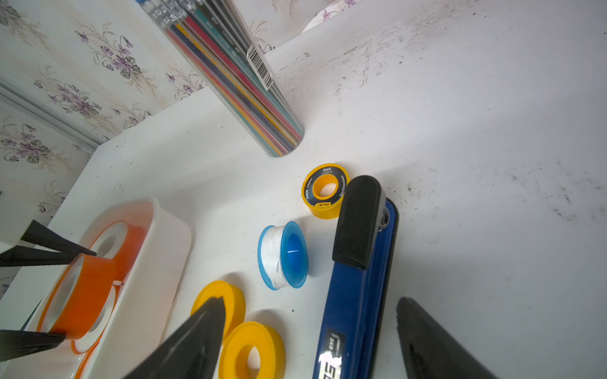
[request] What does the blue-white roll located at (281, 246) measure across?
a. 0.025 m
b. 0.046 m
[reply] b
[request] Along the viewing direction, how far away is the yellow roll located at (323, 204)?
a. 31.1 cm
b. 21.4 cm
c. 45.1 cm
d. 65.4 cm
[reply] b
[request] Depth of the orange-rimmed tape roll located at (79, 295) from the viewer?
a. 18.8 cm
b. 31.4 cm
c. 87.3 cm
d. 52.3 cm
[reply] a
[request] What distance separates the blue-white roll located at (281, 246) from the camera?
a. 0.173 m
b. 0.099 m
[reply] a
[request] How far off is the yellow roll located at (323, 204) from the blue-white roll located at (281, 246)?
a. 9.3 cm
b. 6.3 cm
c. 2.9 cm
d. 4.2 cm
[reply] b
